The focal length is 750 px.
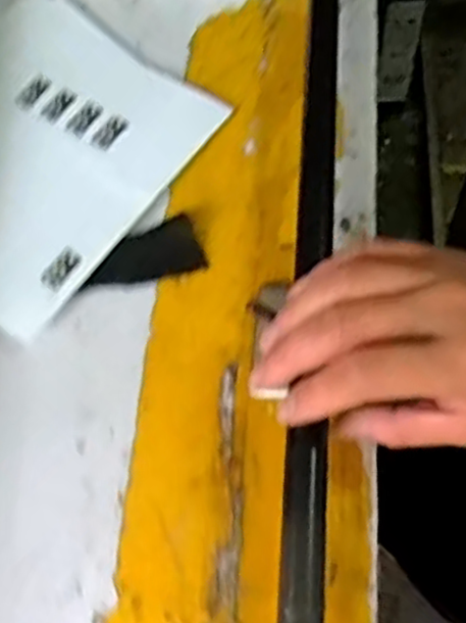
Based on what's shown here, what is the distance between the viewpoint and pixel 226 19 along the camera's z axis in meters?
0.443

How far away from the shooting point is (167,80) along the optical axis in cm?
42.5

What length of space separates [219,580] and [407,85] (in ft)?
3.342

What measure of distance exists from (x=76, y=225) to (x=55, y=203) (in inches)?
0.74

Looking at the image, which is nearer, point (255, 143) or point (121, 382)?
point (121, 382)

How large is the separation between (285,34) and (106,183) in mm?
136

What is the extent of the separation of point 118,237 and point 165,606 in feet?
0.593

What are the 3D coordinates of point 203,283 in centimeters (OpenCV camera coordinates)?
(-1.4, -1.3, 37.1)

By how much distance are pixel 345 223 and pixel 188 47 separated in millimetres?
143

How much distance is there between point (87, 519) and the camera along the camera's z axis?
1.081 feet

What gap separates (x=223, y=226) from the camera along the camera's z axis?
1.265 feet

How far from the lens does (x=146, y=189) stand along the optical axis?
1.307ft

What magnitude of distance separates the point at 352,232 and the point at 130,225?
4.44 inches

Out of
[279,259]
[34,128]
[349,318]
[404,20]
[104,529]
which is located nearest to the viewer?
[349,318]

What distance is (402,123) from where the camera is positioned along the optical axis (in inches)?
49.18

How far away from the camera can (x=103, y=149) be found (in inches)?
16.08

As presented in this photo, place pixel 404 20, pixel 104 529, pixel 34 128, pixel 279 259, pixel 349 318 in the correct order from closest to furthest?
pixel 349 318 < pixel 104 529 < pixel 279 259 < pixel 34 128 < pixel 404 20

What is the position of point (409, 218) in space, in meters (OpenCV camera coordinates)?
(0.281, -0.148, 1.198)

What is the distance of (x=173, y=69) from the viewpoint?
0.429m

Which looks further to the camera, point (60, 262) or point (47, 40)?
point (47, 40)

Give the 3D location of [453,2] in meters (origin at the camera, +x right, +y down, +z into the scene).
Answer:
(0.337, -0.469, 1.164)

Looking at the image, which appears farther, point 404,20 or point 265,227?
point 404,20

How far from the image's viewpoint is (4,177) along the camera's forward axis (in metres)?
0.408
